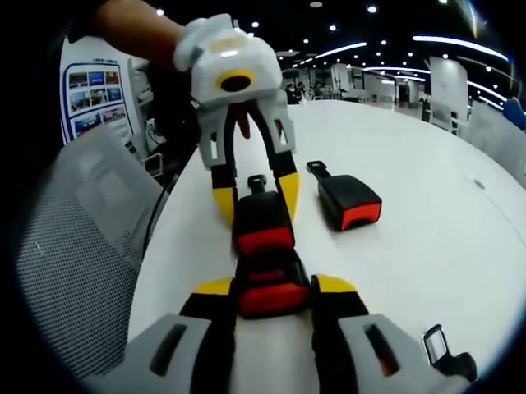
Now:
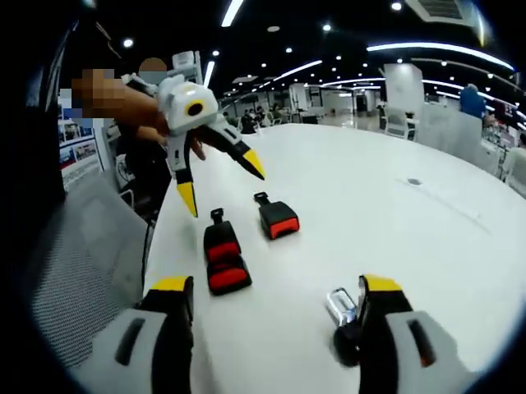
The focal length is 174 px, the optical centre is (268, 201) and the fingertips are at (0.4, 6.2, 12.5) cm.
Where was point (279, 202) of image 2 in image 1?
[348, 176]
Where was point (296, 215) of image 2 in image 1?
[379, 199]
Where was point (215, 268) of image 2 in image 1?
[257, 276]
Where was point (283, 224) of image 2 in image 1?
[360, 210]
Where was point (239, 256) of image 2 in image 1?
[293, 251]
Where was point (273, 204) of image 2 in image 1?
[338, 178]
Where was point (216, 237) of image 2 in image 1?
[259, 218]
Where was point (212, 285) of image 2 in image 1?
[253, 301]
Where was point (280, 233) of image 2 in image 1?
[353, 223]
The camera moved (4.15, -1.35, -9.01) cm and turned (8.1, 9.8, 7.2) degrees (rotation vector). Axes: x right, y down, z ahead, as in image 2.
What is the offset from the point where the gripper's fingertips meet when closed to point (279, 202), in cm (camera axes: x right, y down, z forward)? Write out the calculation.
Same point in image 1: (348, 176)
Lens distortion: too large to triangulate
Depth ≈ 29.6 cm
Right of the camera = (x - centre x) · depth / focal length = (279 - 268) · 29.6 / 174 = 1.9 cm
Down from the camera = (y - centre y) · depth / focal length = (202 - 201) · 29.6 / 174 = 0.2 cm
From the fingertips = (right, down, depth) - fingertips = (1.9, 0.2, 29.6) - (0.4, 6.2, 12.5) = (1.5, -6.0, 17.1) cm
Between the fingers? no
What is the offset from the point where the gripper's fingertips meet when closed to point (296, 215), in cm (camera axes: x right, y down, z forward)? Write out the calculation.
Same point in image 1: (379, 199)
Lens distortion: too large to triangulate
Depth ≈ 25.1 cm
Right of the camera = (x - centre x) · depth / focal length = (296 - 268) · 25.1 / 174 = 4.0 cm
Down from the camera = (y - centre y) · depth / focal length = (215 - 201) · 25.1 / 174 = 2.0 cm
From the fingertips = (right, down, depth) - fingertips = (4.0, 2.0, 25.1) - (0.4, 6.2, 12.5) = (3.6, -4.2, 12.6) cm
Between the fingers? no
